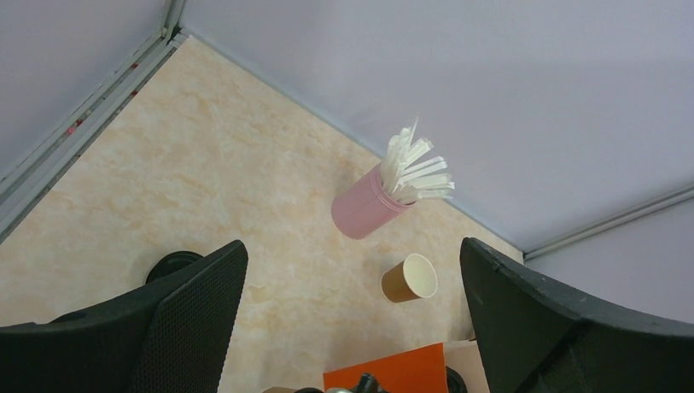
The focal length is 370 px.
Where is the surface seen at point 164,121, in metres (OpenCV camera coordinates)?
(-0.321, -0.131, 0.651)

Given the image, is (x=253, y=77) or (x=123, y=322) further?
(x=253, y=77)

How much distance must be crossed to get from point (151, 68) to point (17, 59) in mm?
315

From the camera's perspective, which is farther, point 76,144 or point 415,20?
point 415,20

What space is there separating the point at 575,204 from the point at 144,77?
109.6 cm

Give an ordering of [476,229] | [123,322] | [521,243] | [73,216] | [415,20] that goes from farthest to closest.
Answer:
[521,243]
[476,229]
[415,20]
[73,216]
[123,322]

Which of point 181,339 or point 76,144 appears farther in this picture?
point 76,144

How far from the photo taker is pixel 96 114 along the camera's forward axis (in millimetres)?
602

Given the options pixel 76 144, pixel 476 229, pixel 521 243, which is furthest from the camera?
pixel 521 243

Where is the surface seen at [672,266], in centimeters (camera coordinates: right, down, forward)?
(77.8, 16.6, 85.7)

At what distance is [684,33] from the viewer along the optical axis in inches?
25.72

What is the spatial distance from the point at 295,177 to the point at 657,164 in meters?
0.863

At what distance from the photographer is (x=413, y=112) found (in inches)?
34.53

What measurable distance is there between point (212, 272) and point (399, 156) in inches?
21.56

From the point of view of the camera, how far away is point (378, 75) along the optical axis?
82.0 centimetres

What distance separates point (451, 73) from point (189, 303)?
0.797 metres

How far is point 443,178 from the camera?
27.17 inches

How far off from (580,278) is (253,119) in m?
0.982

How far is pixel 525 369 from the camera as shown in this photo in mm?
92

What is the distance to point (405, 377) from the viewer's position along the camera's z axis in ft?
1.509

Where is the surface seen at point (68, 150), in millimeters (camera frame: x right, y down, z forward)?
(-413, -68, 550)

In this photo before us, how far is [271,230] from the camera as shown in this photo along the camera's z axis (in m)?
0.674

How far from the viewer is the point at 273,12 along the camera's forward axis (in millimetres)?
750
